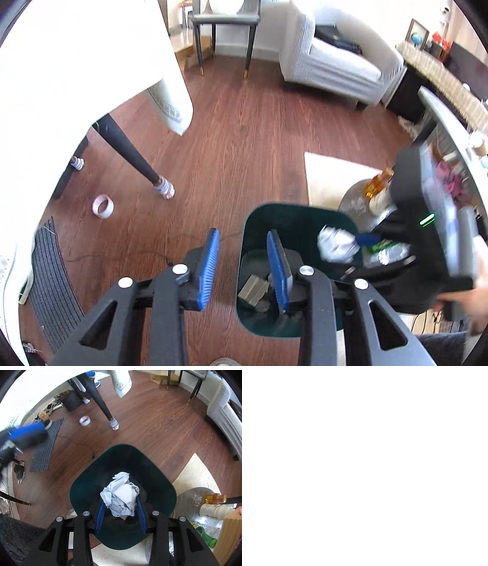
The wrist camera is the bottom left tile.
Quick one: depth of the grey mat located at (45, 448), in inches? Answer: About 25.0 in
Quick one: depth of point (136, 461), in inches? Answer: About 10.9 in
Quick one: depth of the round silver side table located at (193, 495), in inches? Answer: About 11.9 in
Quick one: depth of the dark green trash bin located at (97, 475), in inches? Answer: About 11.2 in
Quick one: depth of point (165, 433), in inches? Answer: About 20.8 in
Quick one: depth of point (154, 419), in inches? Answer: About 22.2 in
